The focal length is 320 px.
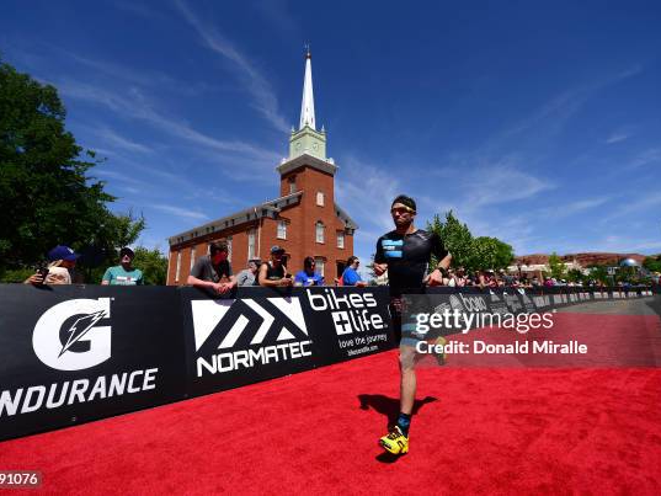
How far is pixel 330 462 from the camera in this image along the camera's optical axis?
2.62 meters

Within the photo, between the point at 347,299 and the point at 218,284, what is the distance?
3209 millimetres

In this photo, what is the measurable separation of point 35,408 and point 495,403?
16.5 feet

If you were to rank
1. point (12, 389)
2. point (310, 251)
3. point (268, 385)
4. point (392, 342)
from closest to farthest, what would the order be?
point (12, 389), point (268, 385), point (392, 342), point (310, 251)

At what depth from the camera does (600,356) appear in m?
6.27

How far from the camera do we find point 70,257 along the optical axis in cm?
509

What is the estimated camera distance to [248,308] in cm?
532

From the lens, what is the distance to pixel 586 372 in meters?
5.16

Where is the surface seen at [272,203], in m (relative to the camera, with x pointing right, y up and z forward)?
(-5.10, 3.92, 28.80)

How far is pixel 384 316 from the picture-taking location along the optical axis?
323 inches

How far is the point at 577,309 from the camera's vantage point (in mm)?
16729

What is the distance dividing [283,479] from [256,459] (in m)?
0.40

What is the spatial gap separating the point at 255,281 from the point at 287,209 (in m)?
22.4

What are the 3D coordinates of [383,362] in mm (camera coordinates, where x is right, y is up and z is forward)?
(1055, -2273, 6431)

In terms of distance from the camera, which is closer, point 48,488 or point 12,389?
point 48,488

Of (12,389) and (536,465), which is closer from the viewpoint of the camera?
(536,465)

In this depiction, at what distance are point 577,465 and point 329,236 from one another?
2921 cm

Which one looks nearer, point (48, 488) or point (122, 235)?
point (48, 488)

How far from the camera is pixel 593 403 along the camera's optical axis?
379 centimetres

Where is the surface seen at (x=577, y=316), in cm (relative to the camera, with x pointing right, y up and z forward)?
(1042, -290, 1355)

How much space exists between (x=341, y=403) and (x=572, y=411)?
2575 millimetres

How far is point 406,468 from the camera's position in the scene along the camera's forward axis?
8.19ft

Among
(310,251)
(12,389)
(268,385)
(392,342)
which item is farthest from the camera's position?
(310,251)
